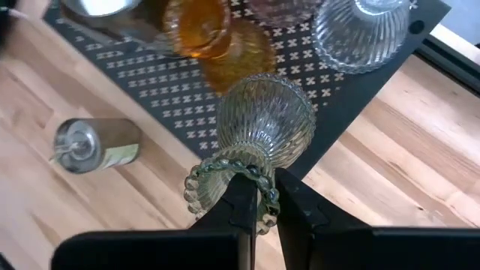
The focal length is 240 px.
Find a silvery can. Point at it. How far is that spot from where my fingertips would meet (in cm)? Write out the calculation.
Where the fingertips would meet: at (268, 177), depth ≈ 10.9 cm
Silvery can: at (95, 142), depth ≈ 31.3 cm
Ahead = object depth - fingertip depth = 31.3 - 10.9 = 20.4 cm
Right of the fingertips ≈ -20.4 cm
Down from the fingertips ≈ -1.1 cm
Straight-line distance = sqrt(ahead^2 + right^2 + down^2) = sqrt(20.4^2 + (-20.4)^2 + (-1.1)^2) = 28.9 cm
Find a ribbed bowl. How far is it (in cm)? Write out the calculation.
Location: (361, 26)
Edge pixels: (313, 36), (406, 36)
Span in pixels = 406 - 313 = 93 px
True span ≈ 6.7 cm
Distance from the camera = focal length * true span / span in pixels = 240 * 6.7 / 93 = 17.3 cm
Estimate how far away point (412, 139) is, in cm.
30.2
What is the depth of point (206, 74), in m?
0.21
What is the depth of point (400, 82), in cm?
30.1
